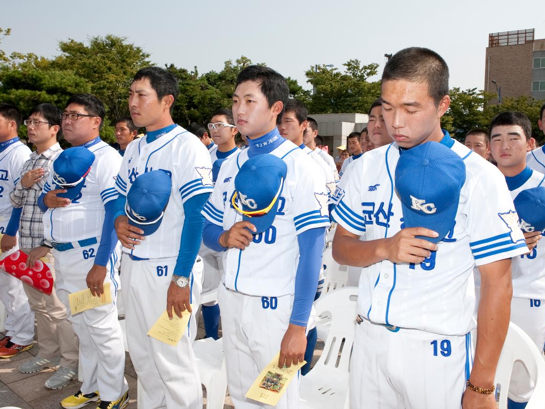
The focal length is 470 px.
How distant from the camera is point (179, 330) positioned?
2677 mm

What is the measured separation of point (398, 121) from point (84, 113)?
2824 mm

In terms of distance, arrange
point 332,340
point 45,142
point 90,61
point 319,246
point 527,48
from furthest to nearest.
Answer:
point 527,48
point 90,61
point 45,142
point 332,340
point 319,246

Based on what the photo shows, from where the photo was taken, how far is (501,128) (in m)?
3.33

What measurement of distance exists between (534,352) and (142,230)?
2.10m

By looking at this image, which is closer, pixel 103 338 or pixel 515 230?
pixel 515 230

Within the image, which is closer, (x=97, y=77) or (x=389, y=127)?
(x=389, y=127)

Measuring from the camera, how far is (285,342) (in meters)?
2.17

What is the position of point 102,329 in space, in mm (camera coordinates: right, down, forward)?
(-1230, 903, 3355)

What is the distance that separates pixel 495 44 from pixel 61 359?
54.4 m

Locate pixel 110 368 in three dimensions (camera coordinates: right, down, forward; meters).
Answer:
(-1.18, 1.18, 3.35)

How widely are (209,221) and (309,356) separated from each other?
5.07ft

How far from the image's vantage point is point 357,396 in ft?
6.11

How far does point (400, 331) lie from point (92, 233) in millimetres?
2548

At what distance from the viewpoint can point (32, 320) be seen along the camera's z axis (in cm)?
470

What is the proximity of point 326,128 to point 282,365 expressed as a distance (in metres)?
23.6

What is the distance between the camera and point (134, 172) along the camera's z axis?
297 cm

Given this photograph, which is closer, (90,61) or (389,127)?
(389,127)

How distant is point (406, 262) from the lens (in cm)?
171

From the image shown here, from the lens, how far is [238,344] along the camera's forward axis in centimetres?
238

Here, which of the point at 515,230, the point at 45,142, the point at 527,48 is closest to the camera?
the point at 515,230

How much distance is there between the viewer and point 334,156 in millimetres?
23895

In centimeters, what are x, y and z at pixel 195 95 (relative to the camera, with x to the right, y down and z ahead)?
(-532, -750, 3208)
